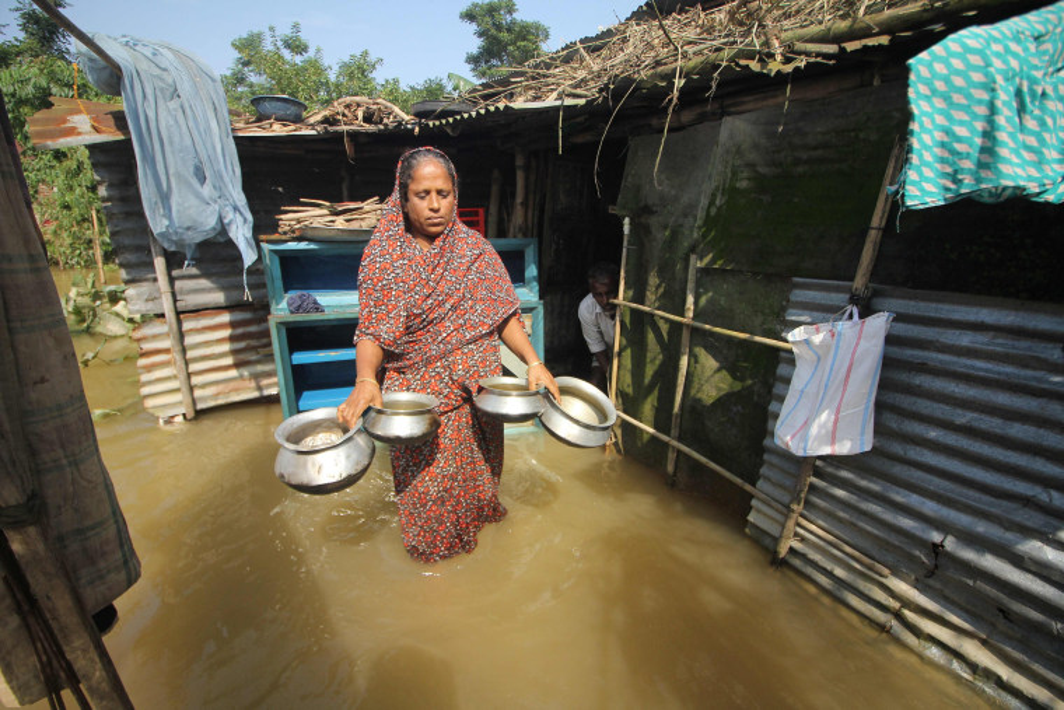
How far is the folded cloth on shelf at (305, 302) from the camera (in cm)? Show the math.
Edge pixels: (287, 307), (322, 305)
Actual size ≈ 31.8 cm
Size in pixels = √((322 − 287)² + (307 − 305)²) = 35 px
Focal length ≈ 470 px
Distance from the camera = focal length × actual size / size in pixels = 470 × 31.8 / 35 = 427.0 cm
